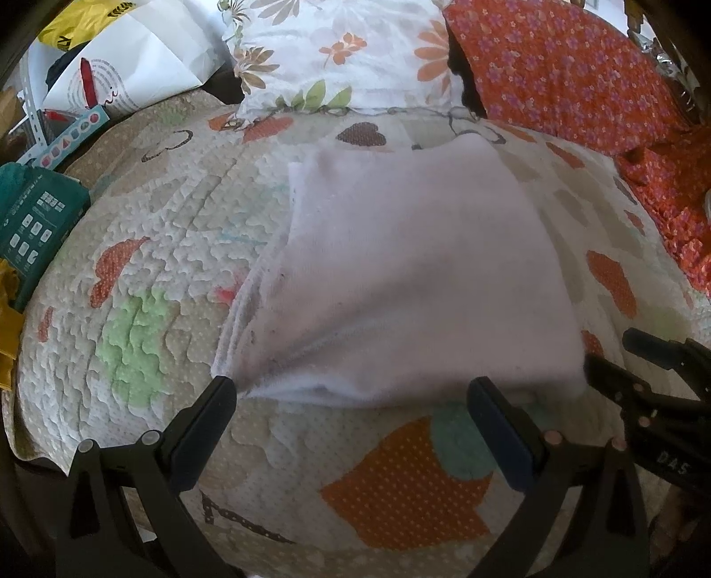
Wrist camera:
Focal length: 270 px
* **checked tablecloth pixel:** not visible
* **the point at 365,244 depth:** 15.9 centimeters
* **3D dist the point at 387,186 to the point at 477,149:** 12.7 centimeters
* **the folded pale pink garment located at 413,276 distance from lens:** 14.9 centimeters
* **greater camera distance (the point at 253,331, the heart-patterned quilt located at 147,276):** the heart-patterned quilt located at 147,276
